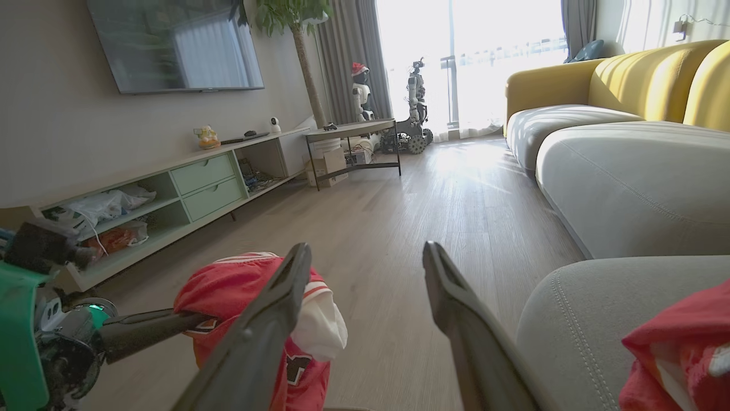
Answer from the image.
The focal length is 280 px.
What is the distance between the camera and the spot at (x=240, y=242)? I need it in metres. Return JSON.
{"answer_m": 1.627}
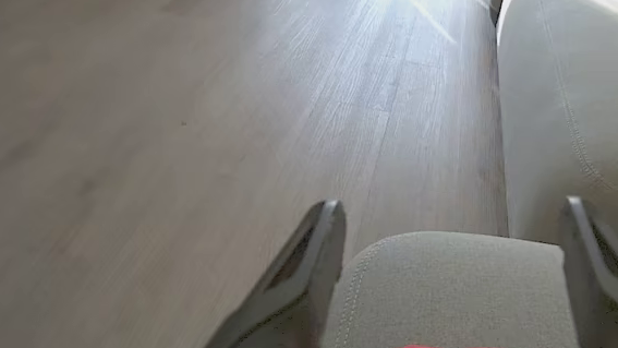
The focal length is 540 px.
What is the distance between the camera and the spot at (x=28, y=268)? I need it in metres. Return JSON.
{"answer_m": 0.946}
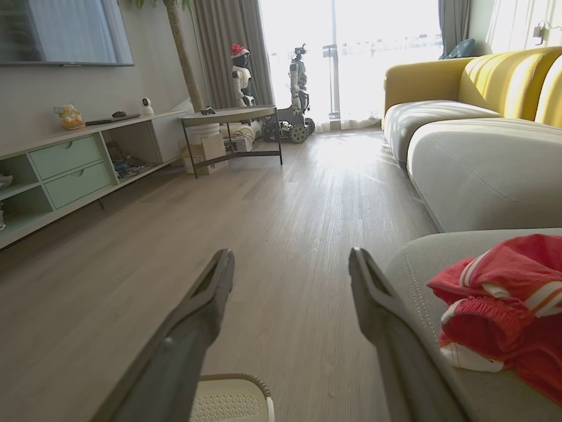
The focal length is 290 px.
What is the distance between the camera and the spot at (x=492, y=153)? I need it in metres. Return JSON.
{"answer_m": 0.850}
